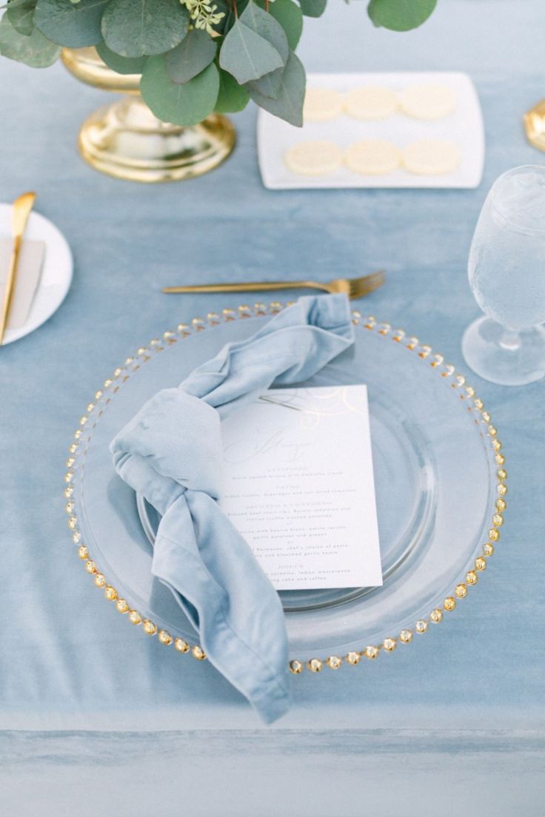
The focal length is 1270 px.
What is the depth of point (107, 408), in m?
0.99
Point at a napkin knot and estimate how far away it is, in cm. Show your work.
Location: (192, 491)
Opposite edges: (212, 661), (241, 340)
Span in pixels = √((241 - 212)² + (661 - 340)²) = 322 px
Physical span ≈ 23.3 cm
Distance from the camera = focal length · physical span / span in pixels = 1270 · 23.3 / 322 = 91.9 cm
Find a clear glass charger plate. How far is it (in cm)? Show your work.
Location: (408, 481)
Opposite edges: (64, 488), (503, 494)
Span in pixels = √((503 - 64)² + (494 - 488)²) = 439 px
Physical span ≈ 32.5 cm
Distance from the camera = focal length · physical span / span in pixels = 1270 · 32.5 / 439 = 94.0 cm
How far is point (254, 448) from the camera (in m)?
0.98
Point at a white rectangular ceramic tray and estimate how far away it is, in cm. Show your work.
Location: (383, 128)
Opposite edges: (258, 148), (483, 123)
Span in pixels = √((483 - 258)² + (148 - 123)²) = 226 px
Physical span ≈ 22.0 cm
Distance from the camera = focal length · physical span / span in pixels = 1270 · 22.0 / 226 = 123.6 cm
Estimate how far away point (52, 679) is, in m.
0.90
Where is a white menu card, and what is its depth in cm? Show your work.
Location: (305, 487)
Opposite edges: (283, 389), (326, 587)
Span in pixels = √((326 - 283)² + (587 - 389)²) = 203 px
Physical span ≈ 15.3 cm
Distance from the camera = focal length · physical span / span in pixels = 1270 · 15.3 / 203 = 95.7 cm
